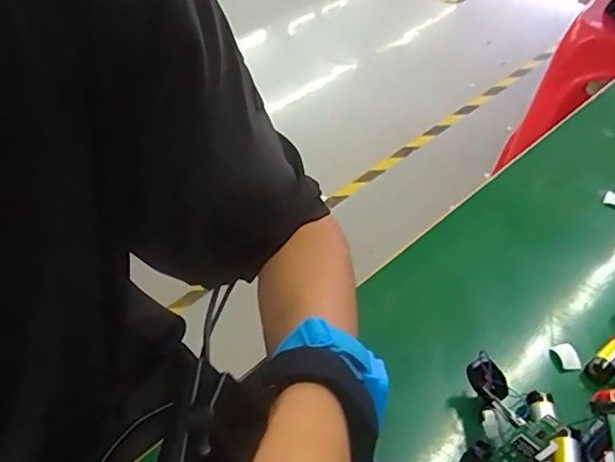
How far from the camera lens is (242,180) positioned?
1.069 ft

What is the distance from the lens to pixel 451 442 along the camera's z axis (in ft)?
1.273

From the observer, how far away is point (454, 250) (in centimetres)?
46.2

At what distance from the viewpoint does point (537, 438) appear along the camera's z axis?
309mm

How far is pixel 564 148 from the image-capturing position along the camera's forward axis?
1.821ft

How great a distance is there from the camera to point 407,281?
0.441 meters

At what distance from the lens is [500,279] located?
44.0cm

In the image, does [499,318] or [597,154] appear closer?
[499,318]

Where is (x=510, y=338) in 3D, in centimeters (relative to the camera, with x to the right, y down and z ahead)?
(13.9, 7.4, 40.0)

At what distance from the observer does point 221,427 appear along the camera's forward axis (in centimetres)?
23.2

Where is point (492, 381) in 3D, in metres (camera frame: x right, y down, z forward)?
(0.114, 0.093, 0.355)

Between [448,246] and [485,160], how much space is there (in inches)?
56.33

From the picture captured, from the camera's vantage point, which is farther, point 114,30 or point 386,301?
point 386,301

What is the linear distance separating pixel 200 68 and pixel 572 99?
1449 mm

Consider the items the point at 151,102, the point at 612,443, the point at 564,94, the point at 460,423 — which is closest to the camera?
the point at 151,102

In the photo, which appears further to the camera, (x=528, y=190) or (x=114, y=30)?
(x=528, y=190)

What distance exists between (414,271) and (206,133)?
0.218 m

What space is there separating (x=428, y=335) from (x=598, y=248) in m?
0.173

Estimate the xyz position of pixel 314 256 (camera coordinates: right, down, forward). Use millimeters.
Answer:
(4, 16, 357)

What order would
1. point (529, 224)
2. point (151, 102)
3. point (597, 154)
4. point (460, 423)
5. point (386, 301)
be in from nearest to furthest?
1. point (151, 102)
2. point (460, 423)
3. point (386, 301)
4. point (529, 224)
5. point (597, 154)

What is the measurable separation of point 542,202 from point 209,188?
1.032 feet

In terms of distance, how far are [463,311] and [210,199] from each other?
20.8 centimetres

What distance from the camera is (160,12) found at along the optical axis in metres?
0.248
